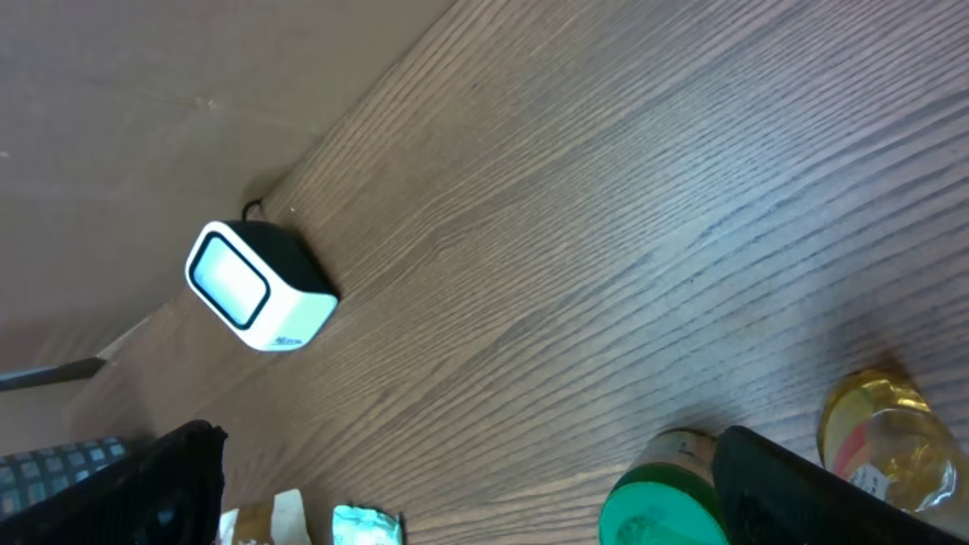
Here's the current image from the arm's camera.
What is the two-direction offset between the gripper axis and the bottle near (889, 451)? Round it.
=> It needs 17 centimeters right and 8 centimeters down.
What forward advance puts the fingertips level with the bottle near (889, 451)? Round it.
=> That'd be 8 centimeters.
